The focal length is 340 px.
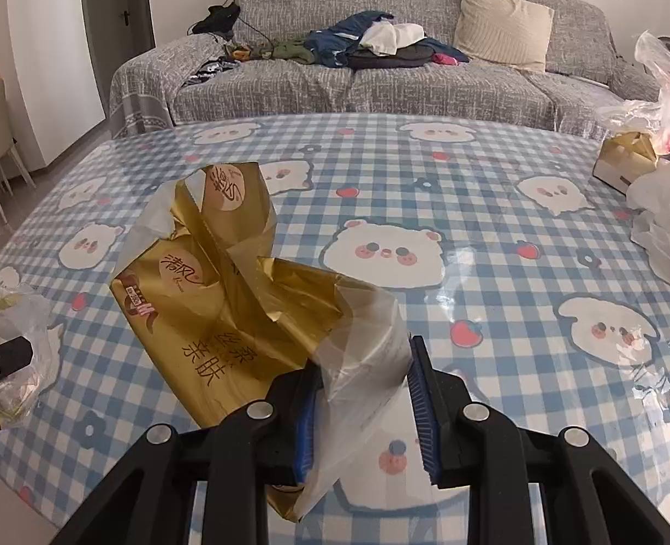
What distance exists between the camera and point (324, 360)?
0.095 meters

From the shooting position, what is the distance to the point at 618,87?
1.010 m

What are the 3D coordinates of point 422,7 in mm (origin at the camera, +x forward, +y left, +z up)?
(1119, -354, 1176)

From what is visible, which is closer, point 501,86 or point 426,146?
point 426,146

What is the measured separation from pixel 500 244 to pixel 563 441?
0.820 ft

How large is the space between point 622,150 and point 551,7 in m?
1.432

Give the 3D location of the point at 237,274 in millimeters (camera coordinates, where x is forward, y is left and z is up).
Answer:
(125, 37, -1)

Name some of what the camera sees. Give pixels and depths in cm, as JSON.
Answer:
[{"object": "small box", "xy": [626, 160], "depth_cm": 30.9}, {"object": "grey sofa", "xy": [363, 78], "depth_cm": 90.2}]

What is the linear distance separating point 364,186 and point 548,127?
918mm

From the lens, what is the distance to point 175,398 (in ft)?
0.647

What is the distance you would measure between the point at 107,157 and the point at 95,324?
1.425 ft

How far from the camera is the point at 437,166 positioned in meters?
0.377

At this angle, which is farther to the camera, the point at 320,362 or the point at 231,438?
the point at 320,362

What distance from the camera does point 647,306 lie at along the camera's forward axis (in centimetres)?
20.8

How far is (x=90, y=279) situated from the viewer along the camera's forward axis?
28.2cm

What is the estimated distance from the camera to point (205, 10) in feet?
4.377

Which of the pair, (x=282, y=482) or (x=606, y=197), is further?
(x=606, y=197)

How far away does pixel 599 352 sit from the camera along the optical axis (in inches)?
7.49
